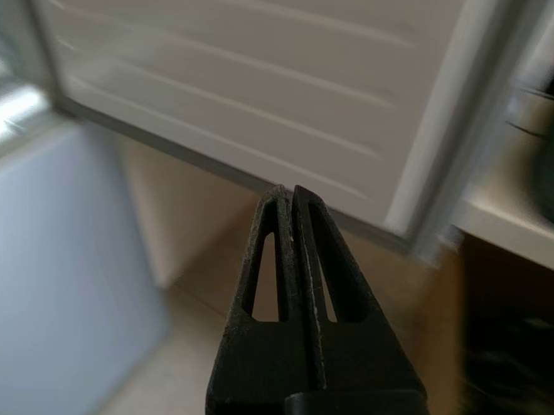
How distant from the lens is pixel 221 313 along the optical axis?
1.32 metres

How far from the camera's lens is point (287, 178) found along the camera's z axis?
0.49 m

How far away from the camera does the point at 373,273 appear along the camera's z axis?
1.47 m

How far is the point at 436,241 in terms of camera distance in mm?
441

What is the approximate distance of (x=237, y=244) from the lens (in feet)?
4.95
